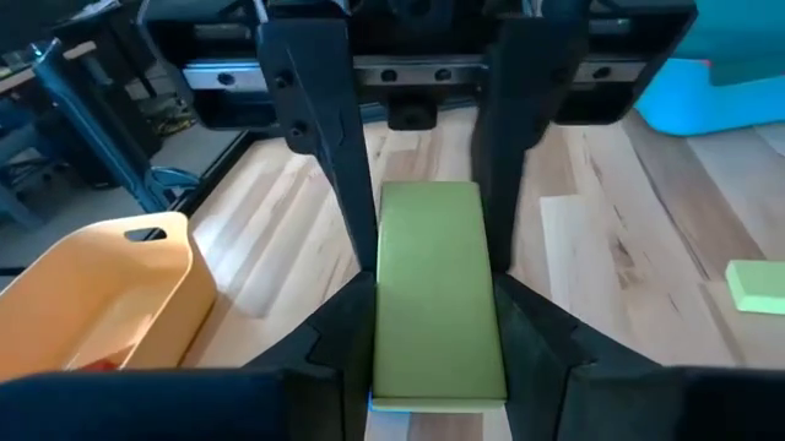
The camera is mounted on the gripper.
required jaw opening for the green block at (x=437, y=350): 0.027 m
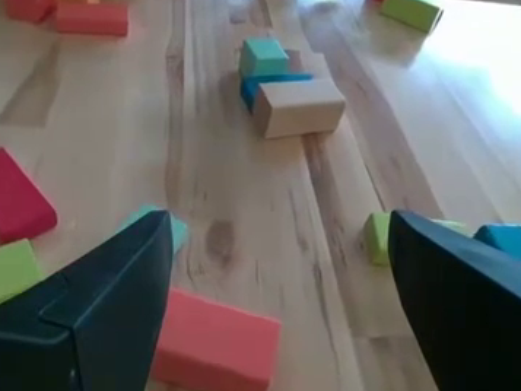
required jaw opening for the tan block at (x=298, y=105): 0.037 m
